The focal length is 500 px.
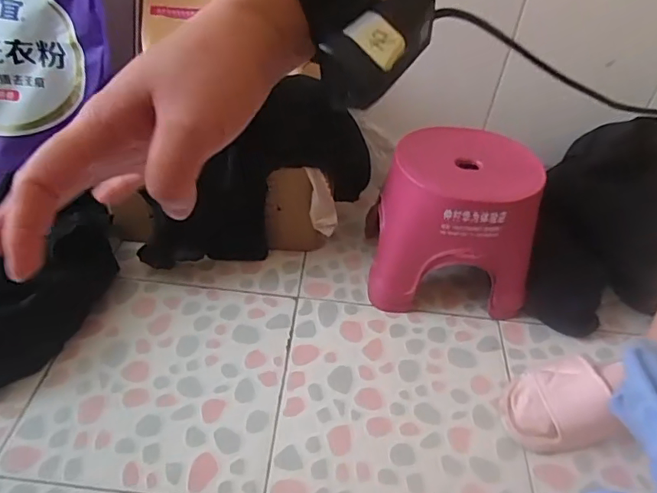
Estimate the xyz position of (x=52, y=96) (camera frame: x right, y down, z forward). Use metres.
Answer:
(-0.445, -0.242, 0.811)

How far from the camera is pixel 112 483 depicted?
1.803 feet

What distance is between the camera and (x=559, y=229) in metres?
0.800

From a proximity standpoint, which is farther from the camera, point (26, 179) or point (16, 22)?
point (16, 22)

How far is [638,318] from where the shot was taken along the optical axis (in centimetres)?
76.8

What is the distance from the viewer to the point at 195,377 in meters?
0.654

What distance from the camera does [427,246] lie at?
67.8 centimetres

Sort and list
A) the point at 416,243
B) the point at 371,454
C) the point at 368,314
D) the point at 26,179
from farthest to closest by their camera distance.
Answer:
the point at 368,314, the point at 416,243, the point at 371,454, the point at 26,179

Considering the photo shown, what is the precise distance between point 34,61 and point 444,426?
2.638 feet

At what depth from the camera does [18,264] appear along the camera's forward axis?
208mm

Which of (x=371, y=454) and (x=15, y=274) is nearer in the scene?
(x=15, y=274)

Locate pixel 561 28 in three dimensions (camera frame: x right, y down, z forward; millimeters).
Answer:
(357, -334, 772)

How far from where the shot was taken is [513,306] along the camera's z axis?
0.740 meters

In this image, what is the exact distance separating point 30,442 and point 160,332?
0.638 feet

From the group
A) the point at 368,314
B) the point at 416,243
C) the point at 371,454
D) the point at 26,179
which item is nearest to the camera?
the point at 26,179

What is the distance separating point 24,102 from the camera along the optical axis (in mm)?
811

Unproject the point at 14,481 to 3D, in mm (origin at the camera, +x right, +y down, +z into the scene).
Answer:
(-341, 254, 543)

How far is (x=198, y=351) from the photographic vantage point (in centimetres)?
68.2

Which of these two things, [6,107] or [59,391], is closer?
[59,391]

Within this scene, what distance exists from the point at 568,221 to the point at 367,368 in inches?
15.90

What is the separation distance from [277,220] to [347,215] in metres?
0.172

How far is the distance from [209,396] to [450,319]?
364mm

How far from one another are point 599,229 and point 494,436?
0.386 metres
